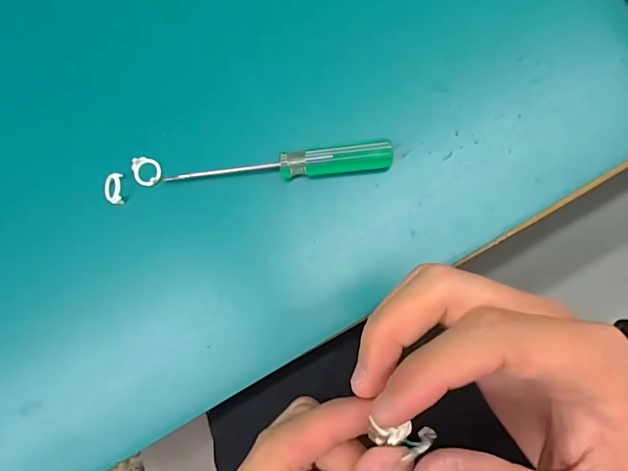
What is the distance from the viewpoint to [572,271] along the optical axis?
985mm

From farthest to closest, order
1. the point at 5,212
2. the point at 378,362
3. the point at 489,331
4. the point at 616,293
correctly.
1. the point at 616,293
2. the point at 5,212
3. the point at 378,362
4. the point at 489,331

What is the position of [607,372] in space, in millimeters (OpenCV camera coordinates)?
(92, 43, 136)

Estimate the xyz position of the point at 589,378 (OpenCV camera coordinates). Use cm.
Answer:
(8.6, 4.5, 13.6)

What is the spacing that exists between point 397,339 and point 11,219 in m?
0.275

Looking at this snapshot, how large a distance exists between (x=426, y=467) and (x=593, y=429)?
0.057m

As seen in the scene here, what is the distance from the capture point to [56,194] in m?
0.324

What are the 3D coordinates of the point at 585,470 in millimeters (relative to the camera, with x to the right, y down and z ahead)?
(88, 76, 141)

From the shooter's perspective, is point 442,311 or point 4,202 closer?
point 442,311

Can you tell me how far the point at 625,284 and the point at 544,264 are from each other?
0.521ft

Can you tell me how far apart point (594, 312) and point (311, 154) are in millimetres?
1002

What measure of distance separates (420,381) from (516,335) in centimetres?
3.2

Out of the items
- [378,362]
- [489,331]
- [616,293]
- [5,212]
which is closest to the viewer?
[489,331]

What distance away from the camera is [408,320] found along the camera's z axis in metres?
0.155

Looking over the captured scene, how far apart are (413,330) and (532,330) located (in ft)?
0.127

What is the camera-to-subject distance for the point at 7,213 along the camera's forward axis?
0.957 feet

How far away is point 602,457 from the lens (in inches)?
5.48

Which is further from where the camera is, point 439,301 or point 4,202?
point 4,202

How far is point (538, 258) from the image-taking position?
3.302 feet

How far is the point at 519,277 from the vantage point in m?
1.023

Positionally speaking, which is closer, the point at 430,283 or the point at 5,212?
the point at 430,283

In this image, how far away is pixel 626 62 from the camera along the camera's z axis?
0.802ft

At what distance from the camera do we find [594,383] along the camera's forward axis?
5.37 inches
